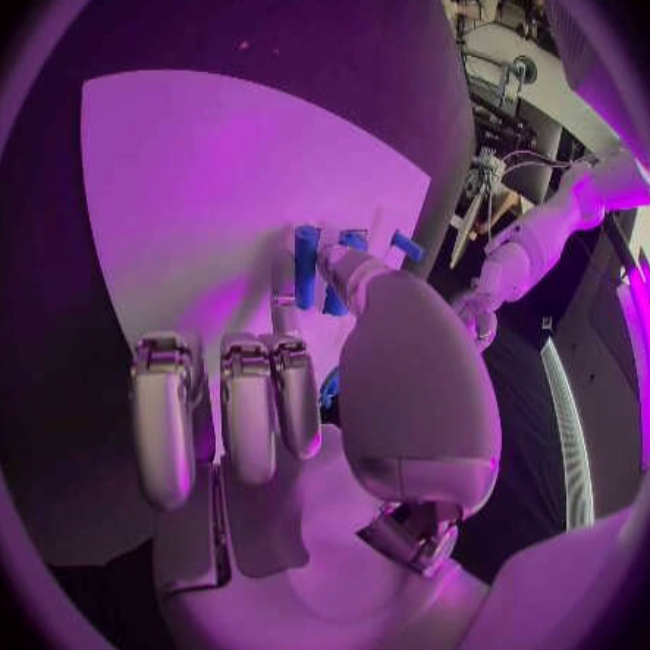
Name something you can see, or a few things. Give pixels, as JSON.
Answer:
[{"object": "cylinder", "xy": [307, 266]}]

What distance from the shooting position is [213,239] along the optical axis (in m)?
0.094

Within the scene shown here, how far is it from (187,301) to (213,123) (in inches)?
3.06

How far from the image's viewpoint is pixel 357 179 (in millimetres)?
152

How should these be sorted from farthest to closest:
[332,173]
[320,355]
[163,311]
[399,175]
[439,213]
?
[439,213]
[320,355]
[399,175]
[332,173]
[163,311]

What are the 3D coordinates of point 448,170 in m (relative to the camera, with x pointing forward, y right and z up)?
(0.328, 0.269, 0.263)

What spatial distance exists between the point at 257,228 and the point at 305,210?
39 millimetres

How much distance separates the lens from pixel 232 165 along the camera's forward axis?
0.081m

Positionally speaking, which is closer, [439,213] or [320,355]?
[320,355]

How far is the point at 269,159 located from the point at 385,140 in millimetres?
126

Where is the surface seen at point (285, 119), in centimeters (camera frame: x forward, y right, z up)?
(8.7, -2.2, 9.3)

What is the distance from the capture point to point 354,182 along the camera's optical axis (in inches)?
5.98

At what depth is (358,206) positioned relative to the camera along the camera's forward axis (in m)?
0.172

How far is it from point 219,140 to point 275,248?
6.8 cm

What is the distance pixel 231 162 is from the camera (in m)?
0.080

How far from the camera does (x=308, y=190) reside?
0.124 metres

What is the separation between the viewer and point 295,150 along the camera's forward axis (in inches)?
4.00

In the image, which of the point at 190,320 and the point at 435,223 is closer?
the point at 190,320
